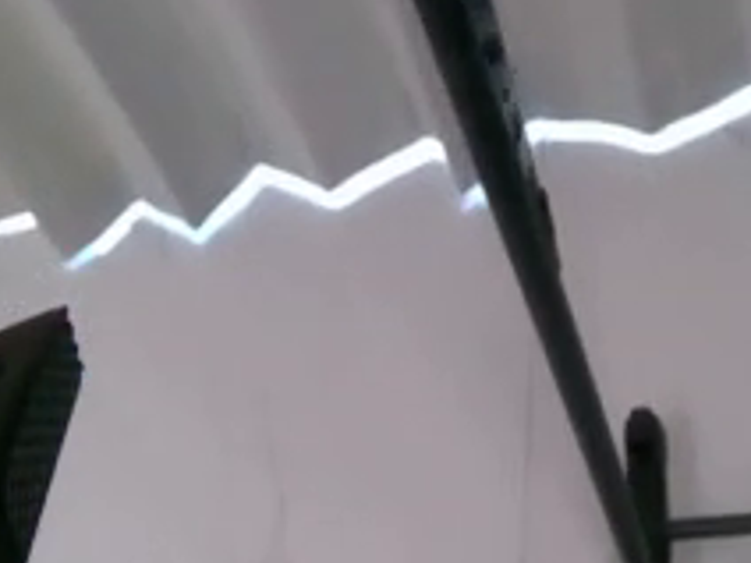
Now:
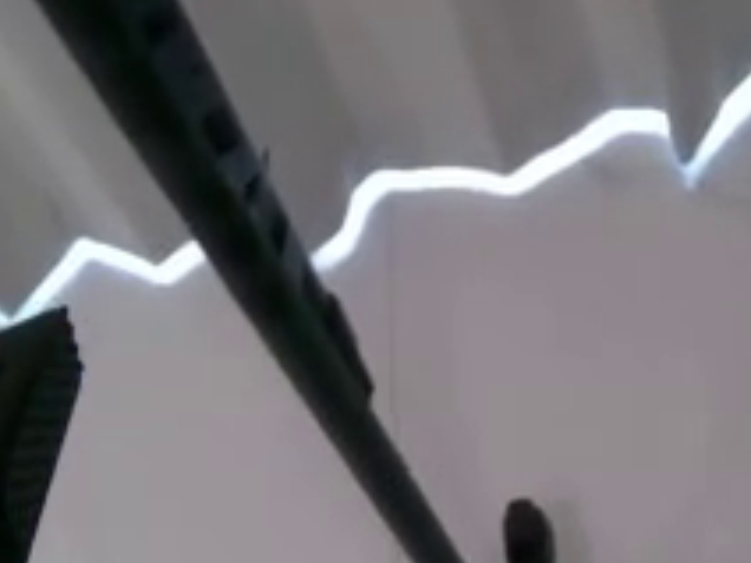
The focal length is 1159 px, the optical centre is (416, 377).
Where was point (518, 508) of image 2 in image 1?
[639, 414]
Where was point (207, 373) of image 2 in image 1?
[369, 285]
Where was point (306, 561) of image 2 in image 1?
[448, 448]
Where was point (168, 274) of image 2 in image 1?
[338, 200]
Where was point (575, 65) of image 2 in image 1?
[724, 43]
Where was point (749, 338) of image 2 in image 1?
out of view
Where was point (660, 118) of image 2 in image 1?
out of view
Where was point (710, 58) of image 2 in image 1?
out of view
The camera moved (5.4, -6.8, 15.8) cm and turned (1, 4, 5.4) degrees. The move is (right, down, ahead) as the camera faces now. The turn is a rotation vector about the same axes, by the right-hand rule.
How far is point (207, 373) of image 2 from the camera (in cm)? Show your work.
In image 1: (369, 285)
Lens distortion: small
Without the rotation = (369, 285) rotated by (-1, -4, -5.4) degrees = (280, 314)
Parallax in x = 280 - 207 = 73 px
Pixels from centre = 280 - 416 = -136 px
Depth = (focal length * move right - pixels from centre * move ahead) / parallax = (1159 * 5.4 - (-136) * 15.8) / 73 = (6258.6 - (-2148.8)) / 73 = 8407.4 / 73 = 115.2 cm
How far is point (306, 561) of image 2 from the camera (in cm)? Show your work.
In image 1: (448, 448)
Lens distortion: small
Without the rotation = (448, 448) rotated by (-1, -4, -5.4) degrees = (375, 469)
Parallax in y = 469 - 561 = -92 px
Pixels from centre = 469 - 377 = 92 px
Depth = (focal length * move down - pixels from centre * move ahead) / parallax = (1159 * (-6.8) - 92 * 15.8) / (-92) = (-7881.2 - 1453.6) / (-92) = -9334.8 / (-92) = 101.5 cm
